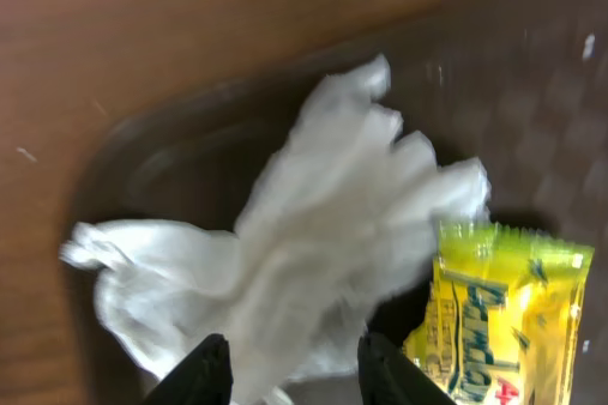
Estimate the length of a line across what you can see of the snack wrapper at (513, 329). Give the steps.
Actual size ~ 4.6 cm
Endpoints: (426, 316), (576, 340)
Apparent size = sqrt((576 - 426)**2 + (340 - 316)**2) = 152 px
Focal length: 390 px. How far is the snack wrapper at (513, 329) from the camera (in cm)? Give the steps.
Distance = focal length * actual size / apparent size = 390 * 4.6 / 152 = 11.8 cm
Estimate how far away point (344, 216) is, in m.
0.137
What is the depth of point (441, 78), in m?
0.149
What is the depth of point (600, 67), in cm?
14.3
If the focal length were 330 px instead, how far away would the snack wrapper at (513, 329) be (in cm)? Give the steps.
Distance = focal length * actual size / apparent size = 330 * 4.6 / 152 = 10.0 cm
